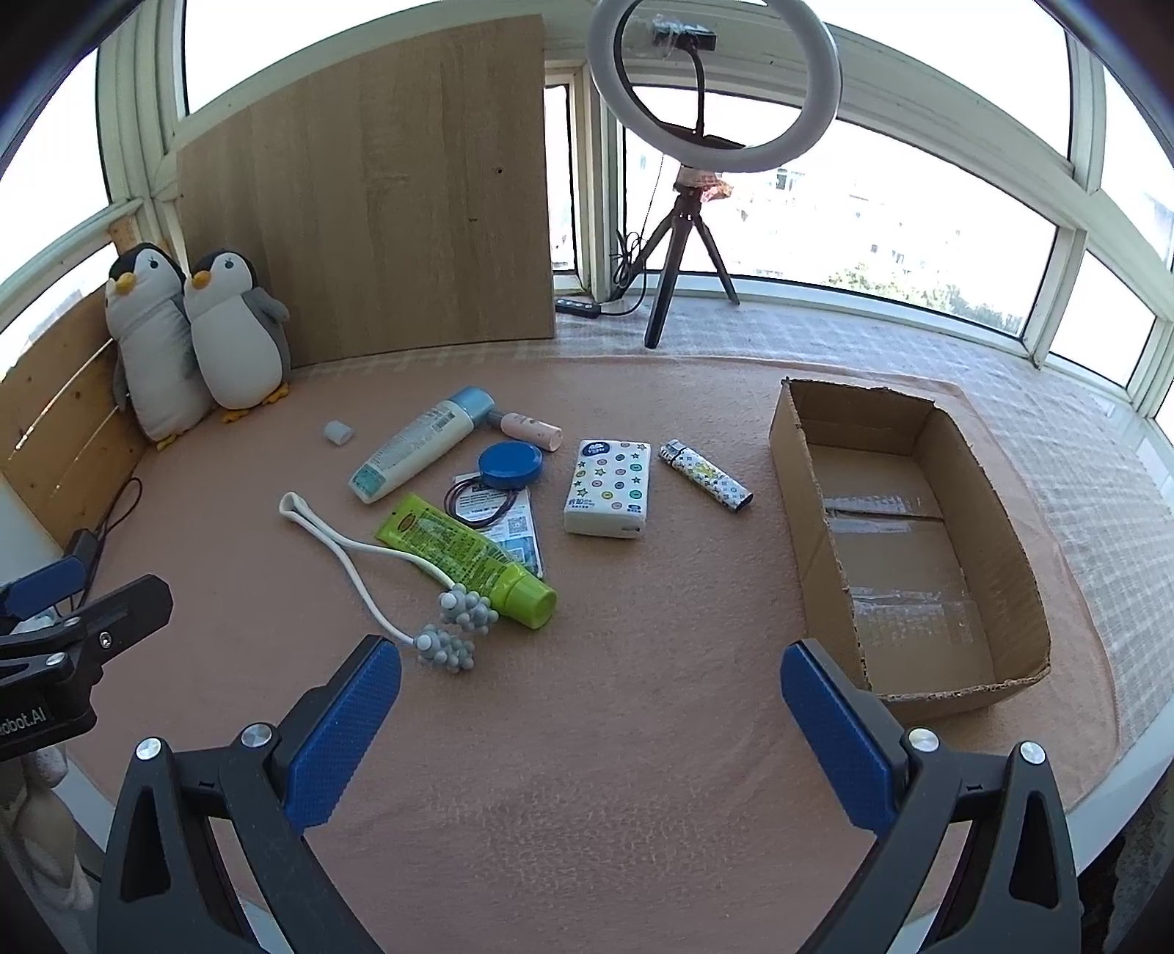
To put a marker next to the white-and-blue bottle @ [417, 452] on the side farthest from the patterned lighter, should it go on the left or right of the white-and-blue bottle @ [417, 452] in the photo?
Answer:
left
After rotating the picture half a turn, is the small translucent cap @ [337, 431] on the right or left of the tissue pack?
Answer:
right
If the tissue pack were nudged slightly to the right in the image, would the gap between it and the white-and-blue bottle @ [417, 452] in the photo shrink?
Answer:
no
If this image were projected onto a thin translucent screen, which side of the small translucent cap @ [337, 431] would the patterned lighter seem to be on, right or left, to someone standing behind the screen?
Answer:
left
